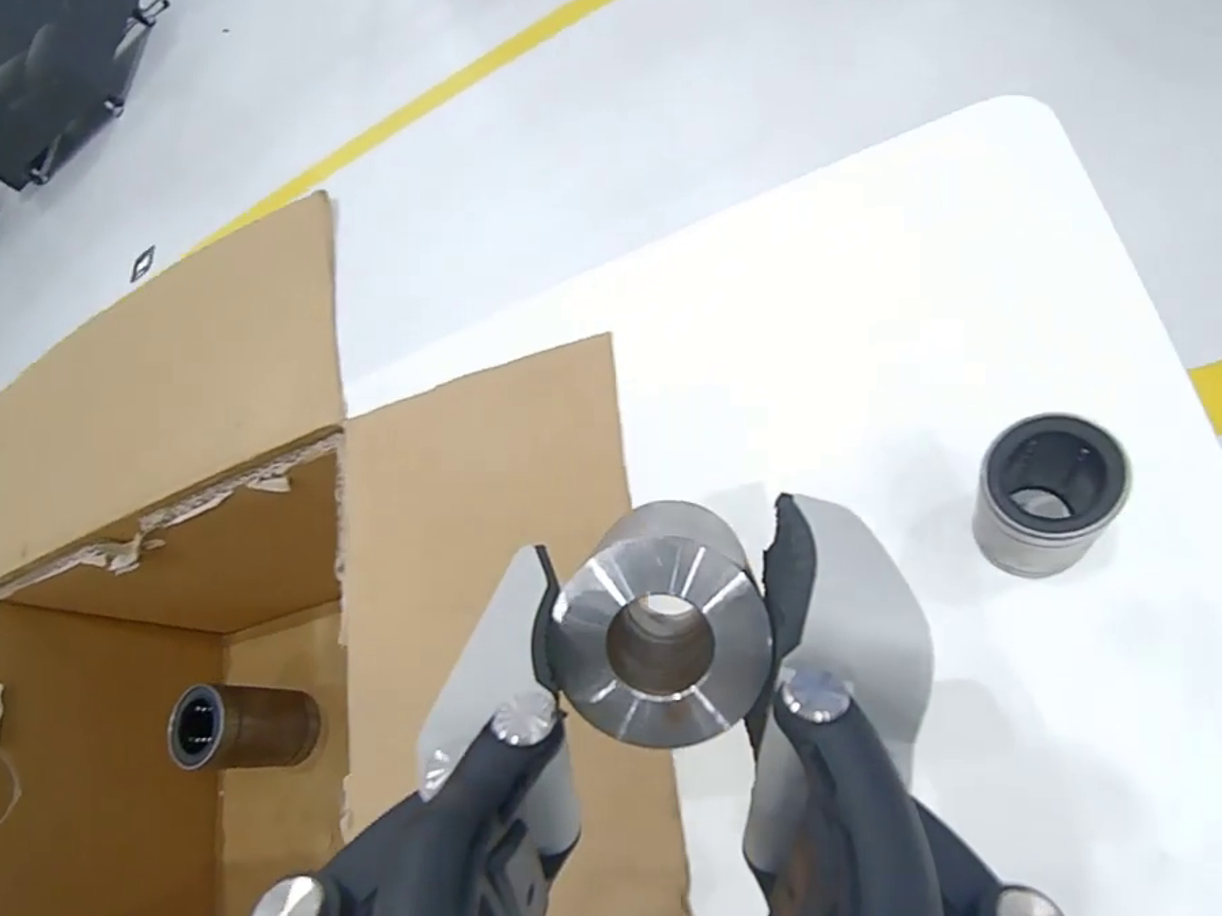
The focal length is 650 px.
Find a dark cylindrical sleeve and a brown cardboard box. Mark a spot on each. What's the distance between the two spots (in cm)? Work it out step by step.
Dark cylindrical sleeve: pixel (238, 727), depth ~ 37.6 cm
Brown cardboard box: pixel (159, 404), depth ~ 30.7 cm
Difference in the image plane ~ 17.6 cm
Depth difference = 37.6 - 30.7 = 6.9 cm
Total distance = sqrt(difference in the image plane**2 + depth difference**2) = sqrt(17.6**2 + 6.9**2) = 18.9 cm
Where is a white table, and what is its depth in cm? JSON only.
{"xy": [1195, 813], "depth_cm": 25.1}
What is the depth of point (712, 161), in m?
1.271
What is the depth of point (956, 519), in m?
0.319
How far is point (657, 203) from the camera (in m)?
1.306
